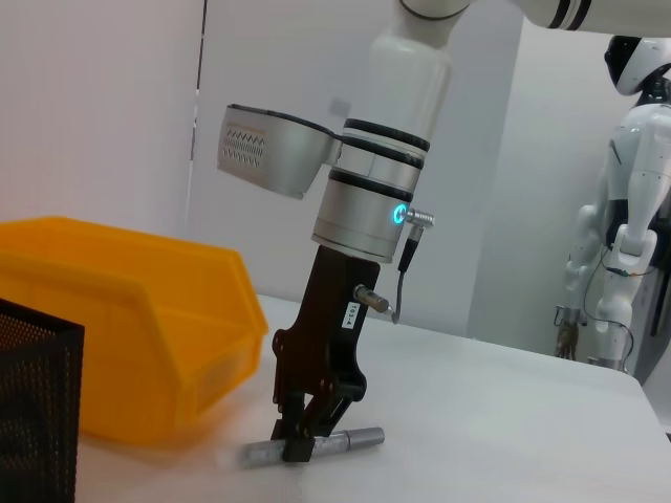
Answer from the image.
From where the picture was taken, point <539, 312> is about 99 inches away.
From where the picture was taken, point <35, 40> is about 23 inches away.
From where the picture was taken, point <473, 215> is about 31 inches away.
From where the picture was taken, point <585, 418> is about 23 inches away.
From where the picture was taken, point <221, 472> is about 17 inches away.
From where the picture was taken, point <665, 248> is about 74 inches away.
